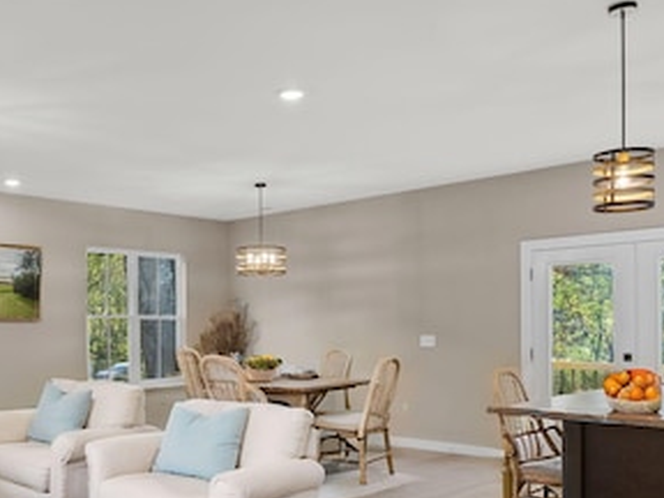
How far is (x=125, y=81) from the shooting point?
4.16 meters

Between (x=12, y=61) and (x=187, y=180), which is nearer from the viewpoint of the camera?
(x=12, y=61)

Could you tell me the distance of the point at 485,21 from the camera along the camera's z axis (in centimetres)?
364

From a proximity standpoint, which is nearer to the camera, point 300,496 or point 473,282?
point 300,496

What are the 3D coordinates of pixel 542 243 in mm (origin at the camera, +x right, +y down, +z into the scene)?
(1784, -27, 7000)

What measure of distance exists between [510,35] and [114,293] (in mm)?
5648

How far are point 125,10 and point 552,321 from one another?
492cm

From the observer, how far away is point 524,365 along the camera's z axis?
22.8 ft

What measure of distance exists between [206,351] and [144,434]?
478 cm

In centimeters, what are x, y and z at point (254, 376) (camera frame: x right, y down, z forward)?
(-69, 113, 655)

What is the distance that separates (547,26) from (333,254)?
4.93 metres

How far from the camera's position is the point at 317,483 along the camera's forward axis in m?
3.51

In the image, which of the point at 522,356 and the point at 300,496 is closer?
the point at 300,496

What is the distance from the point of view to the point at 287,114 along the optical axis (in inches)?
196

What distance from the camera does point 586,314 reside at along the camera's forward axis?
6.76 metres

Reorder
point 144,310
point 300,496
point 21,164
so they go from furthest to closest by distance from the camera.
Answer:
point 144,310 → point 21,164 → point 300,496

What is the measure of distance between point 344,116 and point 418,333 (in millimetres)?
3234

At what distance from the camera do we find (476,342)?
7.31 meters

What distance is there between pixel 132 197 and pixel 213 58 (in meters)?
4.03

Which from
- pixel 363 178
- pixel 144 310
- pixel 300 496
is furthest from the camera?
pixel 144 310

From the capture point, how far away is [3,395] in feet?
22.5

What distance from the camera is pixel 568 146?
20.3 feet

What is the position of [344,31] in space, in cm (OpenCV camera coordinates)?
(4, -101, 366)
